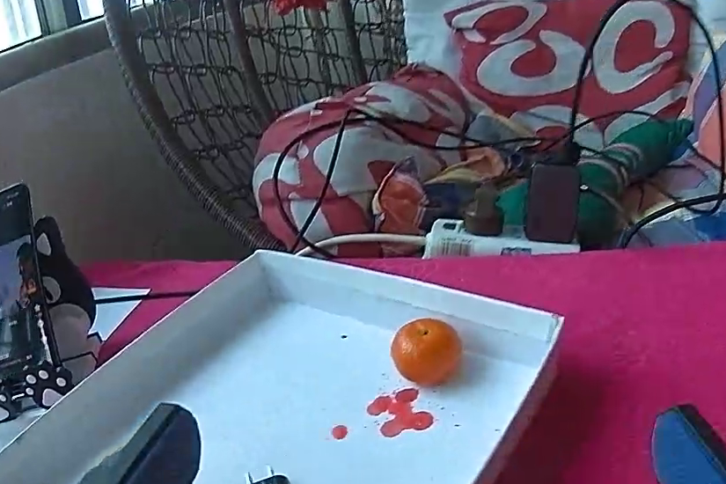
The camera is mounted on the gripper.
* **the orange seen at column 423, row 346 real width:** 40 mm
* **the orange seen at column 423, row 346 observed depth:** 303 mm
